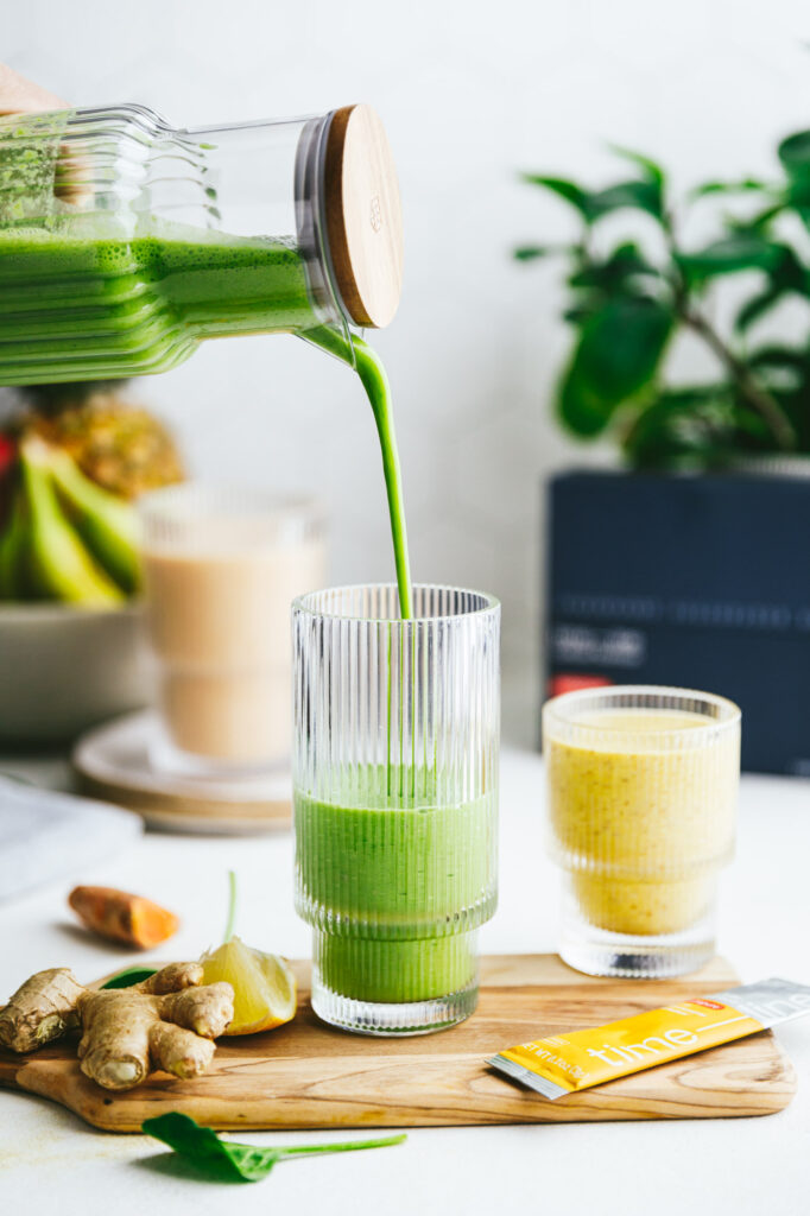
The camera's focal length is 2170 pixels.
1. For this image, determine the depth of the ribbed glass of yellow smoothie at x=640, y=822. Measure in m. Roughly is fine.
0.72 m.
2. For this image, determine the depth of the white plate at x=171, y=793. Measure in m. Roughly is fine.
0.91 m.
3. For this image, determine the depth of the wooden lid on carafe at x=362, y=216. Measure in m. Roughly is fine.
0.65 m.
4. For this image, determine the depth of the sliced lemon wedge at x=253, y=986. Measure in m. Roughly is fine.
0.68 m.
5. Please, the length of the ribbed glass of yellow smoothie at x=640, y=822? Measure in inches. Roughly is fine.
4 in.
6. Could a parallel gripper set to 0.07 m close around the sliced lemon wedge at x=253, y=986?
Yes.
